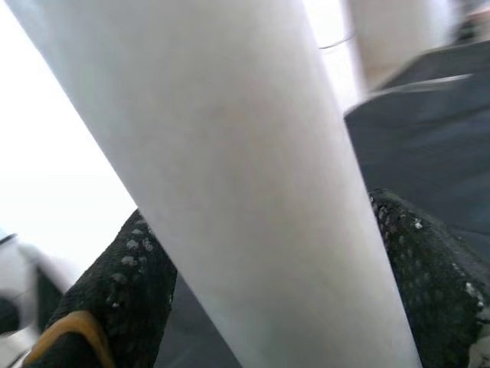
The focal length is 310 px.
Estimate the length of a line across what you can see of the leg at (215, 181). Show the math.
Actual size ≈ 4.3 cm
Endpoints: (149, 224), (337, 104)
Size in the image = sqrt((337 - 149)^2 + (224 - 104)^2) = 223 px
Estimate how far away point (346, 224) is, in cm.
5.5
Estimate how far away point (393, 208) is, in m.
0.076
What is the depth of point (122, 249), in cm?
6.4
